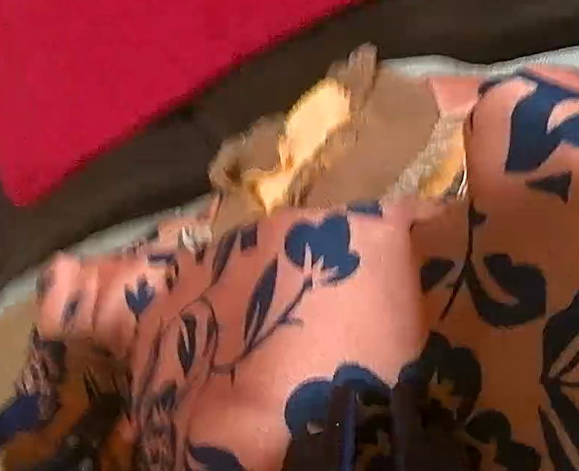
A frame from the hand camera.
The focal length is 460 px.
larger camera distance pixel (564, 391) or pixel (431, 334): Pixel (431, 334).
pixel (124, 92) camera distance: 34.9cm.
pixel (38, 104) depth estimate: 39.0cm.
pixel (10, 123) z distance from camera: 41.6cm.
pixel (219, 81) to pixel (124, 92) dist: 9.1cm.
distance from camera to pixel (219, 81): 31.9cm.
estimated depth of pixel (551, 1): 20.0cm.
